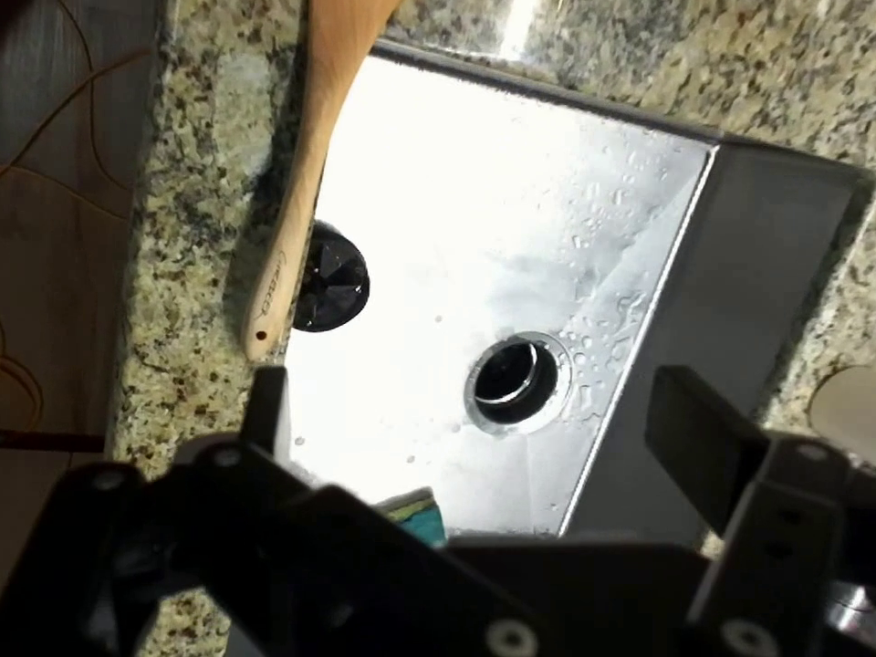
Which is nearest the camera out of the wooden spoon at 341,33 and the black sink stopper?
The wooden spoon
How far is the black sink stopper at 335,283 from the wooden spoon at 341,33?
230 millimeters
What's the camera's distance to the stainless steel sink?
598 millimeters
